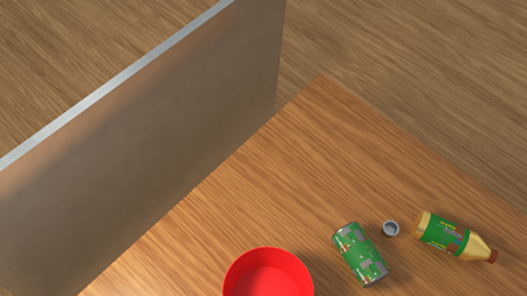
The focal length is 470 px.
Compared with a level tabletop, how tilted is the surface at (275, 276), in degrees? 0
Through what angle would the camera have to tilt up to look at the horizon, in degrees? 60
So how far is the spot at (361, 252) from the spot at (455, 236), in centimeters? 20.0
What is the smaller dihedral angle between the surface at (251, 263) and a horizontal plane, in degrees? 81
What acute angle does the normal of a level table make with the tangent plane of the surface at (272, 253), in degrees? 6
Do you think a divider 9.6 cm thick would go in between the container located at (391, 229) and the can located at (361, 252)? No.
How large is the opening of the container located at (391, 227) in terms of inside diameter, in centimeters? 2.8
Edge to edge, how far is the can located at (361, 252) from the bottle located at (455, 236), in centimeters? 8.8
